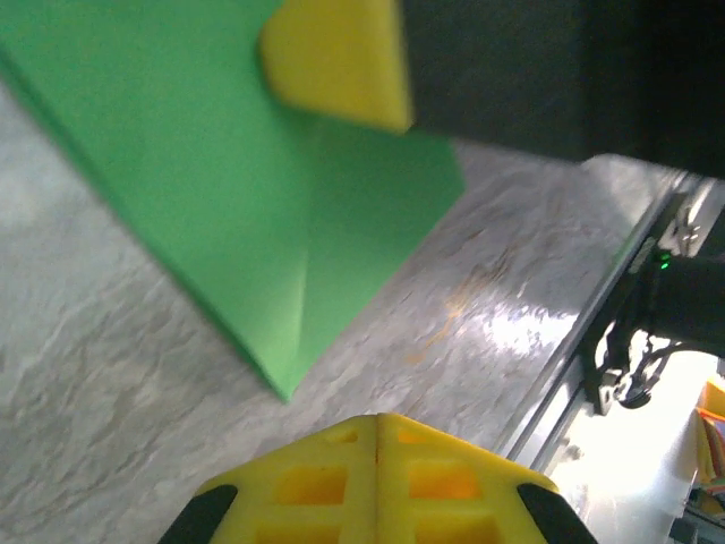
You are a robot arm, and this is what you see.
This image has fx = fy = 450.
> From where this photo was taken, how far away is the spot at pixel 655,70?
[A] 14.0 cm
[B] 8.2 cm
[C] 4.8 cm
[B]
> So how far away from us is the spot at pixel 338,292 in this picture?
[A] 12.9 cm
[B] 6.0 cm
[A]
> In this picture, how far from the camera is the spot at pixel 327,447?
[A] 3.5 cm
[B] 7.5 cm
[B]
> From where the camera is, is the spot at pixel 602,468 the more distant one compared to the spot at pixel 424,166?
[A] No
[B] Yes
[B]
